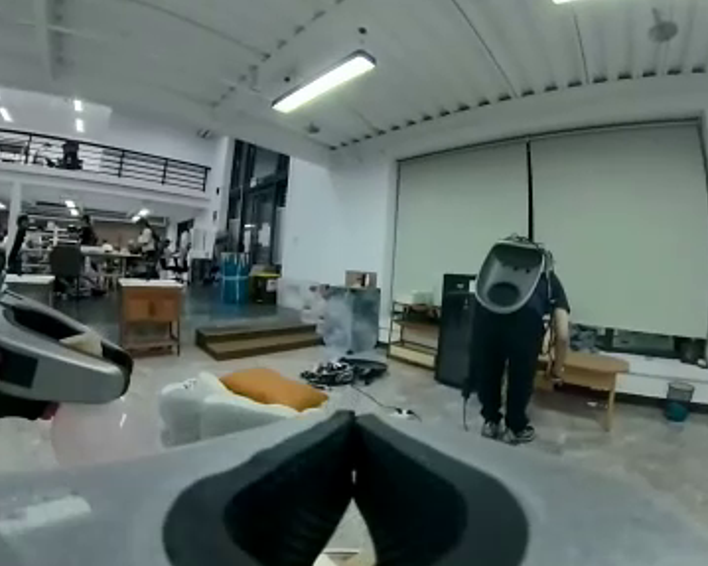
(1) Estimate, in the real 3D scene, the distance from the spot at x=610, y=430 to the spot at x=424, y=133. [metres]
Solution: Estimated: 3.648 m.
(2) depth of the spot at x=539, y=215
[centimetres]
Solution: 284.0 cm from the camera.
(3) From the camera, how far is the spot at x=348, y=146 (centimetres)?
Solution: About 436.1 cm from the camera.
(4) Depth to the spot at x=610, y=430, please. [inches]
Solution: Somewhere near 67.1 in.
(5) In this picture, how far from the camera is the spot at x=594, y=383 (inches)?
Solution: I'd estimate 74.1 in.
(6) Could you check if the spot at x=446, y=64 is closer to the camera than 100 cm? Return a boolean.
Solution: false
